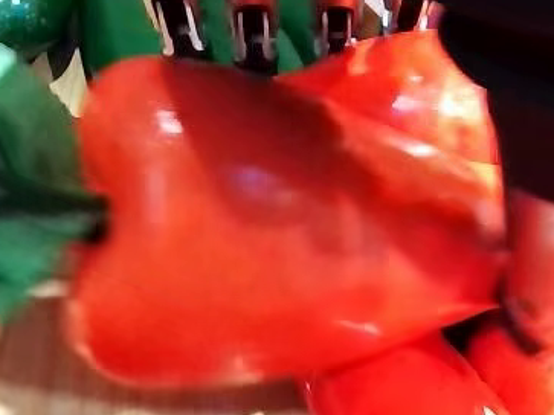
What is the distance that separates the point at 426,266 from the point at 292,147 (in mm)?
37

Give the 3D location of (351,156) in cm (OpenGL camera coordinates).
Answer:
(1.5, 1.0, -9.2)

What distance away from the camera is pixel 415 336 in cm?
10.0

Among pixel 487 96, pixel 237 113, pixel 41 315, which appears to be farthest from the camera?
pixel 41 315

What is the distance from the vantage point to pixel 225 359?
9.6 cm

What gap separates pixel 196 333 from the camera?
9.2 cm

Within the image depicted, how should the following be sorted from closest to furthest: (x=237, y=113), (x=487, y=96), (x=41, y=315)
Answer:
(x=487, y=96)
(x=237, y=113)
(x=41, y=315)

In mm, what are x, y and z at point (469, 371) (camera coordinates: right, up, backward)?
(43, -36, -105)

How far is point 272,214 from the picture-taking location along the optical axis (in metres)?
0.088

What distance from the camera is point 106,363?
0.306 ft

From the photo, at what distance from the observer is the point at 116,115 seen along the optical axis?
0.087m

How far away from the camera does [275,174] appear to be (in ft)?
0.290

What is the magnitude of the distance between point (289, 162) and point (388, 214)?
2.3cm

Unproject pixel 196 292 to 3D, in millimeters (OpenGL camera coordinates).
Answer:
(-15, -16, -90)

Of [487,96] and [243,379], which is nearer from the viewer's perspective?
[487,96]

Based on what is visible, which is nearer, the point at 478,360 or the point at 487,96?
the point at 487,96

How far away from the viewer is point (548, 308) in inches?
3.66

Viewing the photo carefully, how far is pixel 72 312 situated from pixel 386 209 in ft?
0.204

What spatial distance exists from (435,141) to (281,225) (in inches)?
1.87

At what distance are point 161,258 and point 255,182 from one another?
0.022 m

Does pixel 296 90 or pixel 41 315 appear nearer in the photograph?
pixel 296 90

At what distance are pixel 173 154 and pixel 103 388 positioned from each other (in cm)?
6.9

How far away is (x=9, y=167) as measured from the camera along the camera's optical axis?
2.96 inches
